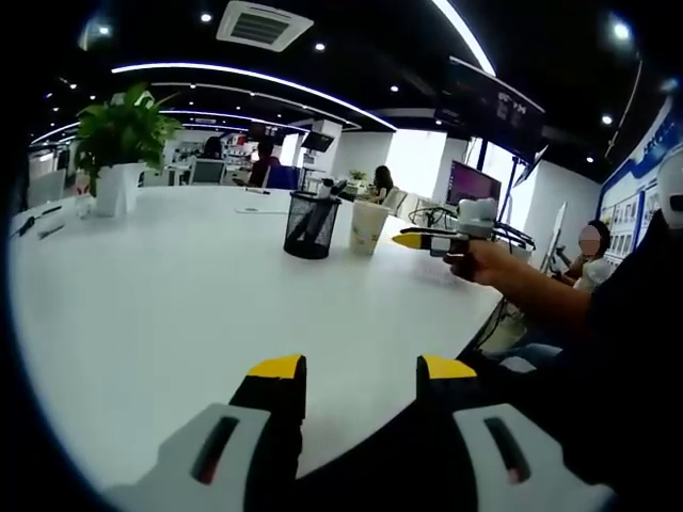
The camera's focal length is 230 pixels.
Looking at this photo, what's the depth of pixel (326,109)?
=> ~508.3 centimetres
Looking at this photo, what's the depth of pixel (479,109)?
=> ~76.0 centimetres
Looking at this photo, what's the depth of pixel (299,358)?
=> ~10.3 centimetres
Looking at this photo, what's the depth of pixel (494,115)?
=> ~76.5 centimetres
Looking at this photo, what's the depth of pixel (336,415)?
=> ~12.5 centimetres
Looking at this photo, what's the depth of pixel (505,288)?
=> ~33.0 centimetres
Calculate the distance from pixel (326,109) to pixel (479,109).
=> ~566.4 centimetres
